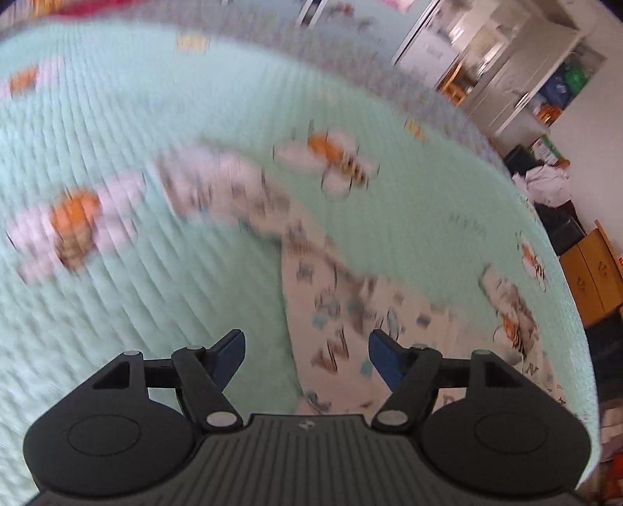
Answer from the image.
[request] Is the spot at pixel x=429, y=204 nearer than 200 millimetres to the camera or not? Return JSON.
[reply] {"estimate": false}
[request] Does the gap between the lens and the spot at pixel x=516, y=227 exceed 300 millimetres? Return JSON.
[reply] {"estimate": true}
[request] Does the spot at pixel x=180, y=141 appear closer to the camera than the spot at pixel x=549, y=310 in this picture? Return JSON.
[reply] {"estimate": true}
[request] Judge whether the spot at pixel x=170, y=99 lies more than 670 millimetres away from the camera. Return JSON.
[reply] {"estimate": false}
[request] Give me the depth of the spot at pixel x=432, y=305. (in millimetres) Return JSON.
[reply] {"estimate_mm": 313}
